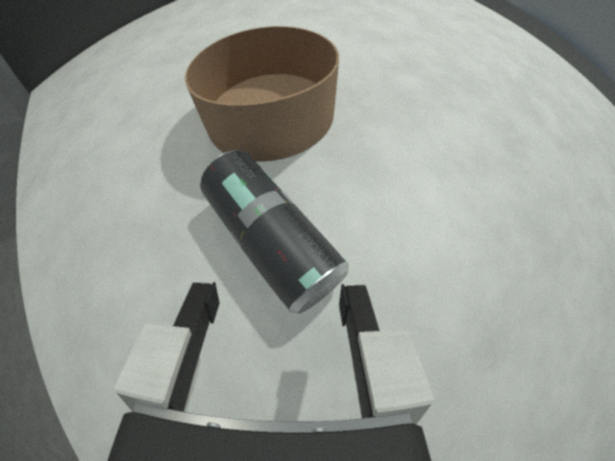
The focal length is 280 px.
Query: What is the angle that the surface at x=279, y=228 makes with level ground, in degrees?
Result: 2 deg.
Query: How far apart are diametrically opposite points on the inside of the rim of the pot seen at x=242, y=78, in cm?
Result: 14.8 cm.
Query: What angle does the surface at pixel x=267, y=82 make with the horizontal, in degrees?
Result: 0 deg.
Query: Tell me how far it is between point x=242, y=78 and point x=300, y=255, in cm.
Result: 26.8 cm.
